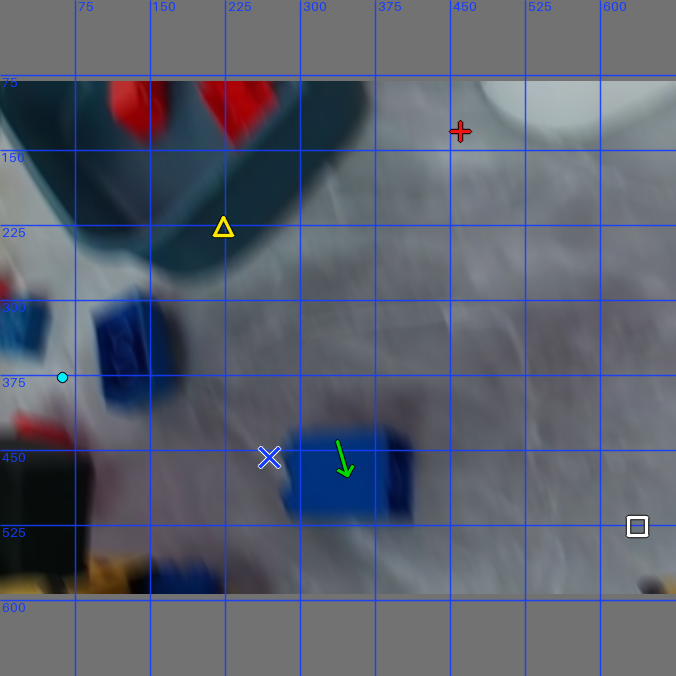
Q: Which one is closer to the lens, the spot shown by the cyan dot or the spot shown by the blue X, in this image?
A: spot shown by the blue X
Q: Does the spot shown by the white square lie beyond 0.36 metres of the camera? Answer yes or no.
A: no
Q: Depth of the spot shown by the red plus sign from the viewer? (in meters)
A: 0.290
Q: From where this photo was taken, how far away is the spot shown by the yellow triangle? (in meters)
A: 0.281
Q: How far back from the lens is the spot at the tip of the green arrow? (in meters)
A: 0.232
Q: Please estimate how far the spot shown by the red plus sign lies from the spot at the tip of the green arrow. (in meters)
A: 0.164
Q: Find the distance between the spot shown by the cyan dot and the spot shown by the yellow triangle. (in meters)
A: 0.142
